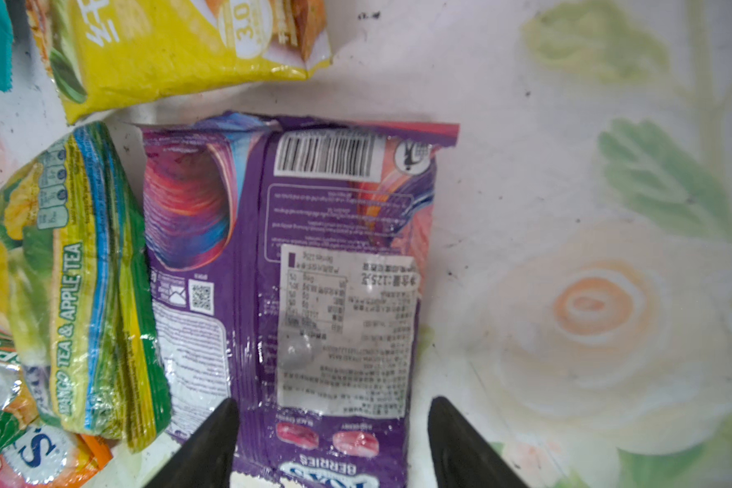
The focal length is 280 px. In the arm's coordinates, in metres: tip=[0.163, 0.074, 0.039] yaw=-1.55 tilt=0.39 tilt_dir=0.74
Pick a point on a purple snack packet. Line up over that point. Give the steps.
Purple snack packet: pixel (288, 208)
Spot straight below the gripper: (340, 399)
Gap right in the image ≈ -0.018 m
Gap up in the image ≈ 0.064 m
Image right, in the arm's axes = (cos(yaw), sin(yaw)) = (cos(-1.55), sin(-1.55)) = (0.021, -1.000)
Image up, in the arm's axes = (-sin(yaw), cos(yaw)) = (1.000, 0.021)
Move = gap right * image right + gap up * image up = -0.018 * (0.021, -1.000) + 0.064 * (1.000, 0.021) = (0.064, 0.019) m
Target = tip + move = (0.163, 0.074) + (0.064, 0.019) = (0.227, 0.093) m
Length of the move = sqrt(0.064^2 + 0.019^2) = 0.067 m
Already lined up (within 0.02 m)? 0.067 >= 0.02, so no
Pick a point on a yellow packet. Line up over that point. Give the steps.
Yellow packet: pixel (128, 49)
Spot straight below the gripper: (340, 399)
Gap right in the image ≈ -0.083 m
Gap up in the image ≈ 0.118 m
Image right, in the arm's axes = (cos(yaw), sin(yaw)) = (cos(-1.55), sin(-1.55)) = (0.021, -1.000)
Image up, in the arm's axes = (-sin(yaw), cos(yaw)) = (1.000, 0.021)
Move = gap right * image right + gap up * image up = -0.083 * (0.021, -1.000) + 0.118 * (1.000, 0.021) = (0.116, 0.085) m
Target = tip + move = (0.163, 0.074) + (0.116, 0.085) = (0.279, 0.159) m
Length of the move = sqrt(0.116^2 + 0.085^2) = 0.144 m
Already lined up (within 0.02 m)? 0.144 >= 0.02, so no
